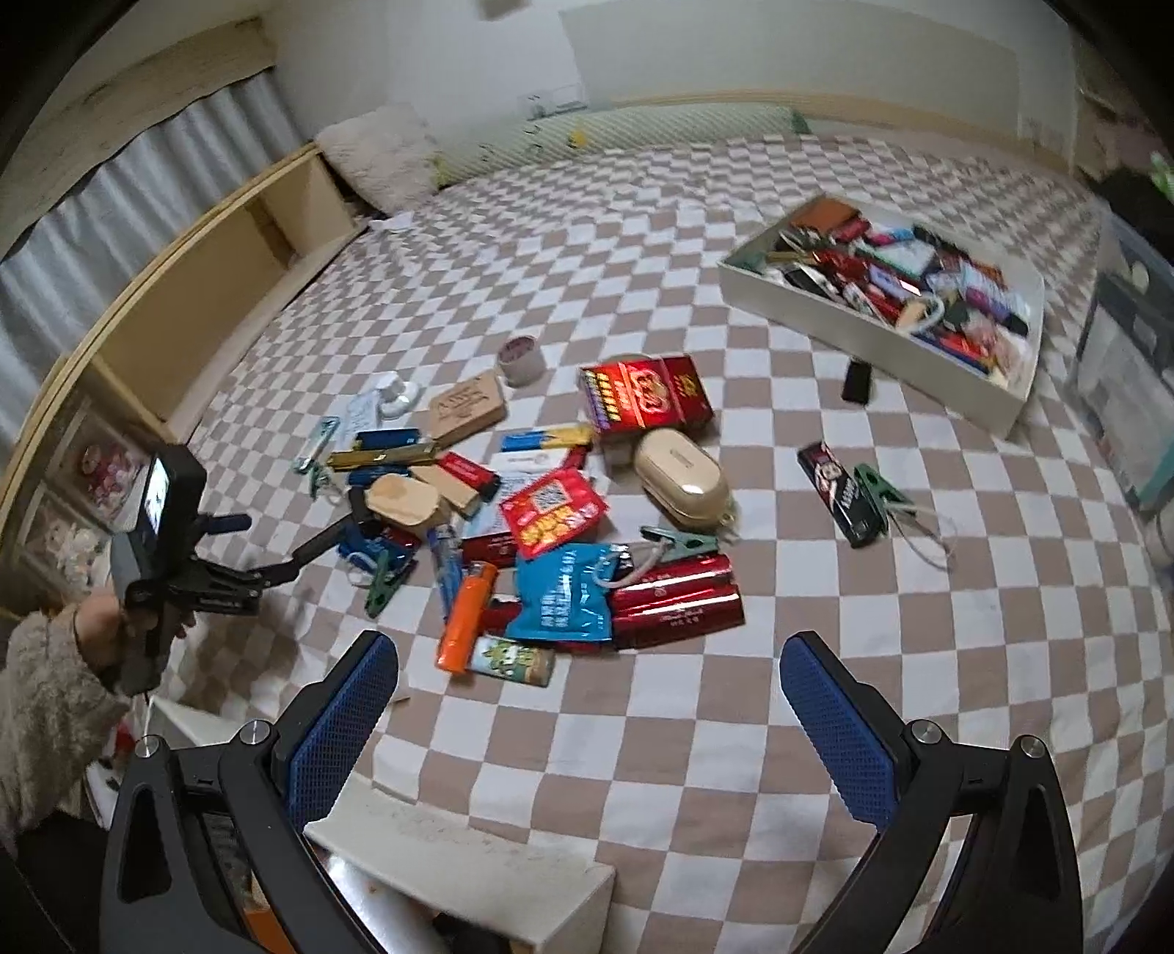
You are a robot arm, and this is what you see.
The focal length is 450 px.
Is more or less of the green clip seen at (874, 485) found on the photo's left half than on its right half?
Answer: less
If I exchange the positions of the green clip seen at (874, 485) and the tape roll seen at (519, 359), which way does the tape roll seen at (519, 359) travel in this photo, right or left?
Answer: right
Suppose the image is mirrored so that its top and bottom trade places. Is the white container seen at (923, 369) then on the right or left side?
Answer: right
